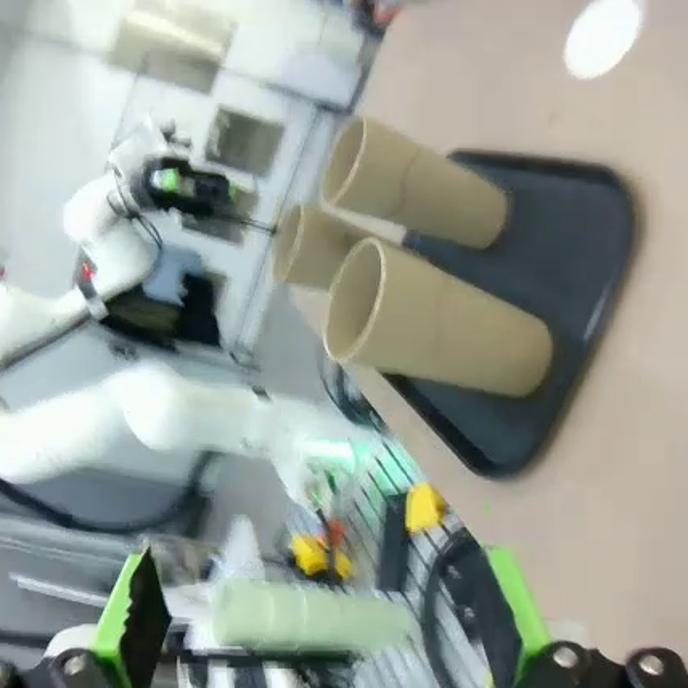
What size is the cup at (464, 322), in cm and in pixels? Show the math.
Actual size ≈ 16.7 cm
Endpoints: (330, 296), (549, 339)
Apparent size = √((549 - 330)² + (339 - 296)²) = 223 px
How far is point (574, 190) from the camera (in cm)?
41.3
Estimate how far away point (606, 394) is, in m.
0.360
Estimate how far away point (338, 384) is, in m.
1.019
